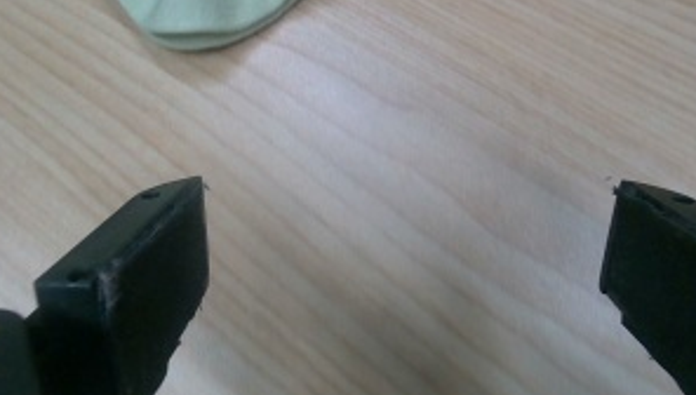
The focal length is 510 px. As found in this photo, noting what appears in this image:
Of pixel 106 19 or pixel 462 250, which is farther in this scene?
pixel 106 19

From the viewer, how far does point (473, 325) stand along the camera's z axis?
13.3cm

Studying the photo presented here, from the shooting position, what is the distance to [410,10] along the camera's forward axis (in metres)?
0.166

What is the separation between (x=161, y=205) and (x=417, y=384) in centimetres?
8.0

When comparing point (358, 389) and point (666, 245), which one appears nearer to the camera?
point (666, 245)

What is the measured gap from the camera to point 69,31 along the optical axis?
167 millimetres

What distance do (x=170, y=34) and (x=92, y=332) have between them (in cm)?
11.9

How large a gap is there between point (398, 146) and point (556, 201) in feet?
0.154

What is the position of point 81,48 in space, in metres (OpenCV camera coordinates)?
(-0.086, -0.048, 0.165)

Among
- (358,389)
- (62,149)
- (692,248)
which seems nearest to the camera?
(692,248)

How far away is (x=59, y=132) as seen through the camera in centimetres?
15.5

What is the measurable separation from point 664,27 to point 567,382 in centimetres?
11.7

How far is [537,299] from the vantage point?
0.134 metres

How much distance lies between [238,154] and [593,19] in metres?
0.121

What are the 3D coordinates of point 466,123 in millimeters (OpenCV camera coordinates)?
(35, -22, 152)

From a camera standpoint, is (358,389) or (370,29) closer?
(358,389)

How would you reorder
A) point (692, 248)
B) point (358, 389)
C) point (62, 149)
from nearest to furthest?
point (692, 248) < point (358, 389) < point (62, 149)

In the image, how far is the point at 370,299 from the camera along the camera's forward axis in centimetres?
13.5

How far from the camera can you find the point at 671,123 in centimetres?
15.0

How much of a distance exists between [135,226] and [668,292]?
8.2 cm

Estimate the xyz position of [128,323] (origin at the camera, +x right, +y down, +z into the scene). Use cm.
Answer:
(-2.9, 1.7, 6.8)

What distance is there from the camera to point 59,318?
0.208ft

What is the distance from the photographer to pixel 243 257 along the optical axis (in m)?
0.140
